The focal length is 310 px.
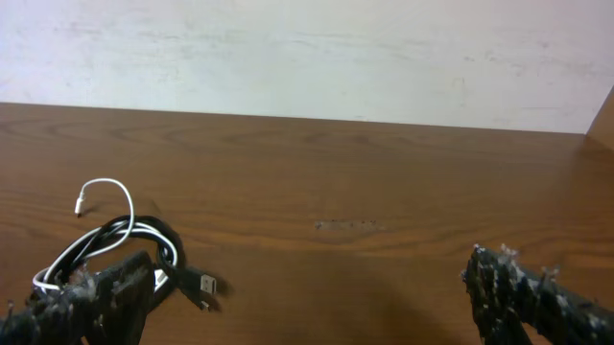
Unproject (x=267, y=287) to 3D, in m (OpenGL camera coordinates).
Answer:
(-0.034, -0.105, -0.281)

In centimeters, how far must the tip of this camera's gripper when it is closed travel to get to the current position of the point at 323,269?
21.5

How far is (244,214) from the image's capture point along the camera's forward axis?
14.33 inches

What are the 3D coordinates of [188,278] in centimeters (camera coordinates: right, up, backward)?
(-9.8, -9.1, -26.3)

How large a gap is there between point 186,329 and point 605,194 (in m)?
0.560

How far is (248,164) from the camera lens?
1.500 ft

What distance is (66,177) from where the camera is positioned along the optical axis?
0.413m

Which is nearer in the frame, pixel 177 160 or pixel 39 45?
pixel 177 160

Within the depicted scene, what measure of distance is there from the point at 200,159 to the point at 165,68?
0.719 feet

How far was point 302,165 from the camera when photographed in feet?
1.511

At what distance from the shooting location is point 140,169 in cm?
43.4

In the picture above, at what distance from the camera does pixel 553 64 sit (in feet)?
1.795

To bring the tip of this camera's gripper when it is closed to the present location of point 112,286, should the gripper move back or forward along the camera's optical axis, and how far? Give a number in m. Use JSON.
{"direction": "back", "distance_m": 0.020}

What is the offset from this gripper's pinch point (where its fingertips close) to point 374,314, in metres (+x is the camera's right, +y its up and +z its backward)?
(0.060, -0.087, -0.168)

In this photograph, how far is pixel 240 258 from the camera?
1.011 feet

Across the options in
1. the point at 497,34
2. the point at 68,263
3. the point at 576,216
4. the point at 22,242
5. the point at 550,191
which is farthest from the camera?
the point at 497,34

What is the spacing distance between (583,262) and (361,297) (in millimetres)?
248

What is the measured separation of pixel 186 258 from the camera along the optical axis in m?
0.305

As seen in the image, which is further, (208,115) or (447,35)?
(208,115)

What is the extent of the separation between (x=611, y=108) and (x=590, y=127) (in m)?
0.045

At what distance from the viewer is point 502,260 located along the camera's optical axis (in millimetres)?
82

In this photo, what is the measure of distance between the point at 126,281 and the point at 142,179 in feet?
1.235

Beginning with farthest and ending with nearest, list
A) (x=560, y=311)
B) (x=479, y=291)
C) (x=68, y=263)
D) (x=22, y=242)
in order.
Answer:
1. (x=22, y=242)
2. (x=68, y=263)
3. (x=479, y=291)
4. (x=560, y=311)

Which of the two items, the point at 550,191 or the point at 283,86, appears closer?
the point at 550,191

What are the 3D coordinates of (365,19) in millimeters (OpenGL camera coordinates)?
(101, 252, -515)

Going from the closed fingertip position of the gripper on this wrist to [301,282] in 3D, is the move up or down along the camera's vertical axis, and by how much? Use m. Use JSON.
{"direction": "down", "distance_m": 0.068}

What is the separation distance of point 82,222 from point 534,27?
2.369 feet
